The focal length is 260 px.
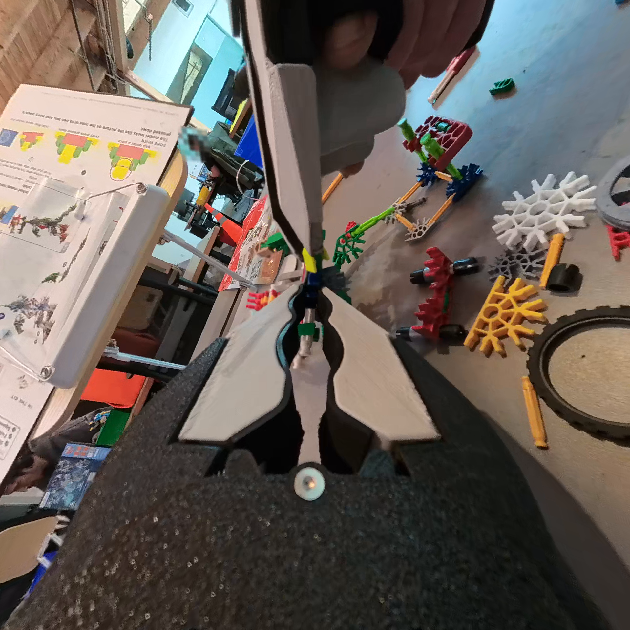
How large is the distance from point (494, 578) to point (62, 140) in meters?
0.506

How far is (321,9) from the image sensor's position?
0.086 metres

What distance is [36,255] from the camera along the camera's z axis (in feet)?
0.921

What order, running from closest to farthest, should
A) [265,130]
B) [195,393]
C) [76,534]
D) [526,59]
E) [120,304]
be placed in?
1. [76,534]
2. [195,393]
3. [265,130]
4. [526,59]
5. [120,304]

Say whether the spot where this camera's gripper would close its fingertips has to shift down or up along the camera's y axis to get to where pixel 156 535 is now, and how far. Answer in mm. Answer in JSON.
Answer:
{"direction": "down", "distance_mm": 53}

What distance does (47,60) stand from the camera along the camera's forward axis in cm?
406.1

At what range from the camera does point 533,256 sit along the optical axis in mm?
122

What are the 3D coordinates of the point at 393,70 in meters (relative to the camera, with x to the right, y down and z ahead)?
(0.032, -0.099, 0.107)

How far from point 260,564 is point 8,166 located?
0.520 meters

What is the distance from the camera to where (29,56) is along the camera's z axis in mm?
3833

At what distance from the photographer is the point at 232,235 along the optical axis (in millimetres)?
3409

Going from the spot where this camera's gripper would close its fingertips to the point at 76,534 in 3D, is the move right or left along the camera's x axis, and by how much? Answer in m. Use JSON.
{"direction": "left", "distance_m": 0.043}

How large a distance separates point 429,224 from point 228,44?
7163 millimetres

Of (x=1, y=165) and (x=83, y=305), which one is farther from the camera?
(x=1, y=165)

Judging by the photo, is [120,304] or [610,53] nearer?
[610,53]

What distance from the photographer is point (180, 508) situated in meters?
0.048

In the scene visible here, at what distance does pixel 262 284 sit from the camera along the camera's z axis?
0.397 meters

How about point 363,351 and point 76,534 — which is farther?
point 363,351

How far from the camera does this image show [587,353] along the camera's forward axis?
0.097 metres

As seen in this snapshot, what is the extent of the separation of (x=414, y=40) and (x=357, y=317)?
0.122 metres

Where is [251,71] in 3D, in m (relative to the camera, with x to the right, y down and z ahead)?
(-0.030, -0.114, 0.123)

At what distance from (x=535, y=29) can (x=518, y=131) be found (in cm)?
8.4

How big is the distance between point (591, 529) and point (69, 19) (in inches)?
291.76

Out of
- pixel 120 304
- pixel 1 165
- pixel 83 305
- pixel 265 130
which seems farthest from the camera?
pixel 1 165

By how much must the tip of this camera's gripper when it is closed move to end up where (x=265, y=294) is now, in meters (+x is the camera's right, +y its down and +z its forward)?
(-0.037, 0.000, 0.049)

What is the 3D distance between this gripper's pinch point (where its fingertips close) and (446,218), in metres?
0.101

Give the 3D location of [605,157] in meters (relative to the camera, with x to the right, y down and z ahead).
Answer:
(0.127, -0.069, 0.116)
